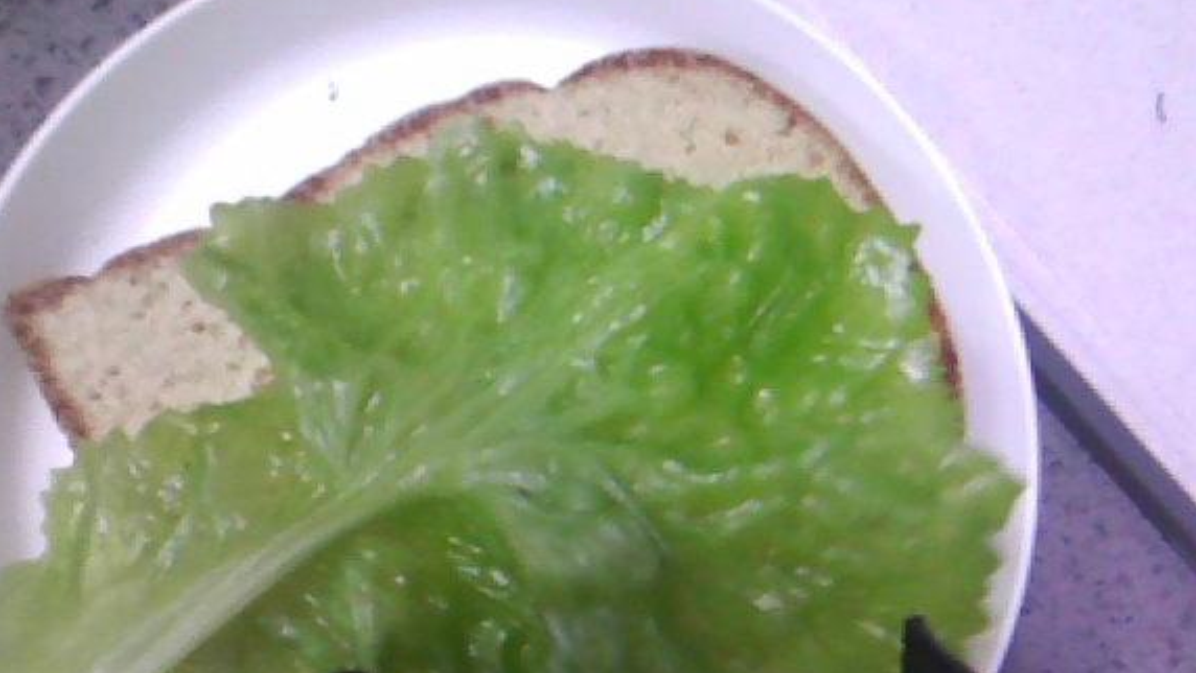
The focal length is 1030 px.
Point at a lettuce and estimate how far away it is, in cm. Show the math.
Position in the image: (603, 462)
Edges: (53, 485), (997, 529)
Size in pixels = √((997 - 53)² + (529 - 485)²) = 945 px
Physical size ≈ 14.2 cm
Distance from the camera = focal length × physical size / size in pixels = 1030 × 14.2 / 945 = 15.5 cm
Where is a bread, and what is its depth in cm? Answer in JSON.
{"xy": [124, 345], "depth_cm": 17.0}
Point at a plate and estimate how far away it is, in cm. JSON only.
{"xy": [260, 80], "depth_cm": 19.3}
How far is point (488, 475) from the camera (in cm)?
15.0
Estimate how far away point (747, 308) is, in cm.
16.1
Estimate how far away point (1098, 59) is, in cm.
21.1
